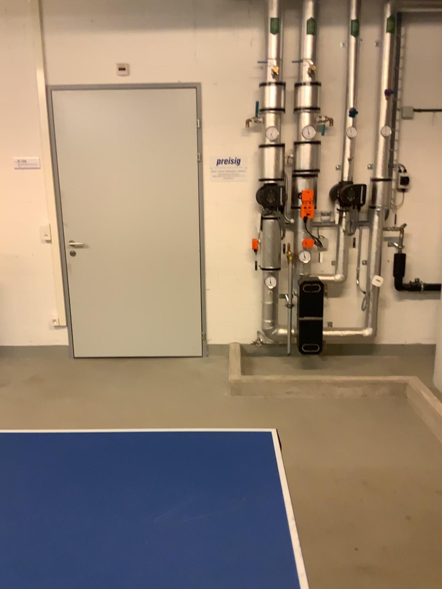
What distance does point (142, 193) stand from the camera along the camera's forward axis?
3.97 metres

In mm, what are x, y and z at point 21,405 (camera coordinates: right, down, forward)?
(-1375, 807, 3375)

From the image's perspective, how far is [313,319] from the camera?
3.98 m

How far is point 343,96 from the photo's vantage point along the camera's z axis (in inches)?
149

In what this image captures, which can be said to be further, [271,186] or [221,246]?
[221,246]

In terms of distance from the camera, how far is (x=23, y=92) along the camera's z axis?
382 cm

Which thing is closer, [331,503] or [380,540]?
[380,540]

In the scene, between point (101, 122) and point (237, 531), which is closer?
point (237, 531)

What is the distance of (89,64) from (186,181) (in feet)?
3.77

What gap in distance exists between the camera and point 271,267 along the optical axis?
394 cm

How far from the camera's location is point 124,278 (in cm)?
413

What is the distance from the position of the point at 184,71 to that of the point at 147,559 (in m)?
3.55

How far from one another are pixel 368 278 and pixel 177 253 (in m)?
1.60

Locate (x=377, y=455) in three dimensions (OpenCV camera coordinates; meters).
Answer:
(0.87, 0.92, 2.69)

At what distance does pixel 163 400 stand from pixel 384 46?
305 cm

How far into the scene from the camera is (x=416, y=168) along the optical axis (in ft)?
12.7

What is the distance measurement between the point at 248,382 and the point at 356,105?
2280 mm

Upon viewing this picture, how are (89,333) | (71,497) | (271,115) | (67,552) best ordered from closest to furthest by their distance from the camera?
(67,552), (71,497), (271,115), (89,333)

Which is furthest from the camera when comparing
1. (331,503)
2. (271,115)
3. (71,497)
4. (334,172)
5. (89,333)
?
(89,333)

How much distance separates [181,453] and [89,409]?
6.87 ft

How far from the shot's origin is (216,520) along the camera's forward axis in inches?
44.1

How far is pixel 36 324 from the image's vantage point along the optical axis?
4262 millimetres

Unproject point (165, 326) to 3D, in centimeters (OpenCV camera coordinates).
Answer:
(-47, 33, 423)
